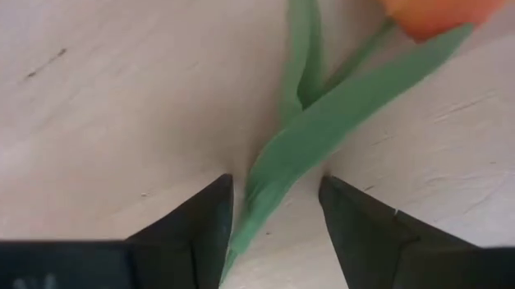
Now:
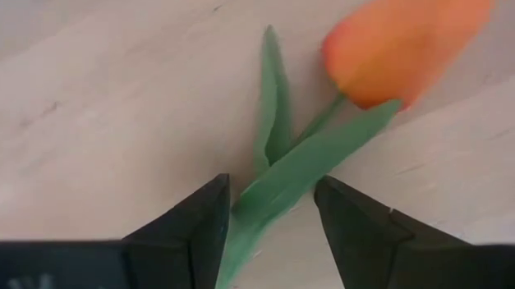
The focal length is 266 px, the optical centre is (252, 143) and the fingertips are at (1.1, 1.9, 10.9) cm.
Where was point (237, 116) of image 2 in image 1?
[266, 57]
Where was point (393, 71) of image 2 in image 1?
out of view
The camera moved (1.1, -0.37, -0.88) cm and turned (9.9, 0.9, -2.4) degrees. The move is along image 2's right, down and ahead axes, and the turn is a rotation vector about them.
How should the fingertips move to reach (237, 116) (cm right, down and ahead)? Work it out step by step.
In image 1: (266, 57)
Lens distortion: small
Without the rotation = (266, 57) rotated by (-9.9, -0.9, 2.4) degrees = (264, 106)
Shift in x = 264 - 237 = 27 px
Pixels from centre = 264 - 252 = 12 px
Depth = (focal length * move right - pixels from centre * move ahead) / shift = (266 * 1.1 - 12 * (-0.88)) / 27 = (292.6 - (-10.56)) / 27 = 303.16 / 27 = 11.2 cm
Right of the camera = (x - centre x) * depth / focal length = (237 - 252) * 11.2 / 266 = -0.6 cm
Down from the camera = (y - centre y) * depth / focal length = (116 - 143) * 11.2 / 266 = -1.1 cm
Offset = (right, down, depth) - fingertips = (-0.6, -1.1, 11.2) - (1.1, 1.9, 10.9) = (-1.7, -3.0, 0.3) cm
Between the fingers? no
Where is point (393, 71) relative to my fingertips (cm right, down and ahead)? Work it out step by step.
In image 1: out of view, so can't triangulate
Estimated depth: about 9.2 cm
Right of the camera = (x - centre x) * depth / focal length = (393 - 252) * 9.2 / 266 = 4.9 cm
Down from the camera = (y - centre y) * depth / focal length = (71 - 143) * 9.2 / 266 = -2.5 cm
Offset = (right, down, depth) - fingertips = (4.9, -2.5, 9.2) - (1.1, 1.9, 10.9) = (3.8, -4.4, -1.7) cm
Between the fingers? no
